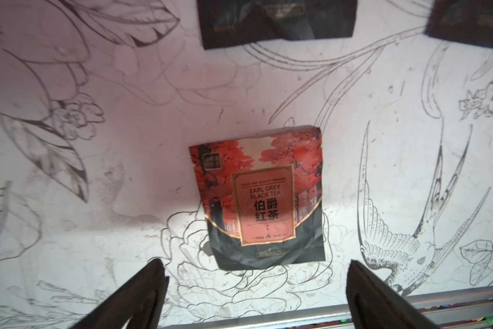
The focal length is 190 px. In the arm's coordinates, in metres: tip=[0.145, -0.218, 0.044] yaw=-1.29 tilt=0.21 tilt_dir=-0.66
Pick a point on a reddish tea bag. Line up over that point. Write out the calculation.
Reddish tea bag: at (259, 199)
Going straight down, the gripper lands at: (248, 224)
Offset right in the picture ≈ 0.007 m
Offset up in the picture ≈ 0.017 m
Picture right, in the arm's axes = (cos(yaw), sin(yaw)) = (cos(-1.29), sin(-1.29)) = (0.277, -0.961)
Picture up, in the arm's axes = (-sin(yaw), cos(yaw)) = (0.961, 0.277)
Move = offset right · picture right + offset up · picture up = 0.007 · (0.277, -0.961) + 0.017 · (0.961, 0.277) = (0.018, -0.002) m
Target = tip + move = (0.145, -0.218) + (0.018, -0.002) = (0.163, -0.220) m
Distance to move = √(0.018² + (-0.002)²) = 0.018 m
Lined up to begin with (within 0.02 m)? 0.018 < 0.02, so yes
